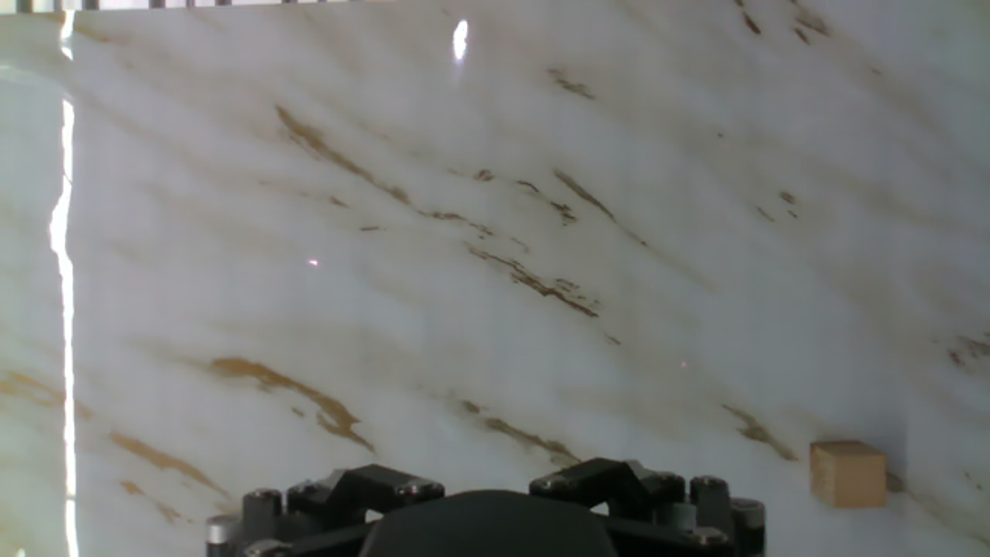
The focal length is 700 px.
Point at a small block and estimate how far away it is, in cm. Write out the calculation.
Position in the image: (846, 461)
Edges: (848, 441), (848, 508)
Size in the image = 508 - 441 = 67 px
Real size: about 3.8 cm
Distance from the camera = focal length * real size / size in the image = 700 * 3.8 / 67 = 39.7 cm
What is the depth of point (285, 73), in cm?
42.4
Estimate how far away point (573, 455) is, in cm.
42.7
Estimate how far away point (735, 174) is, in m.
0.428
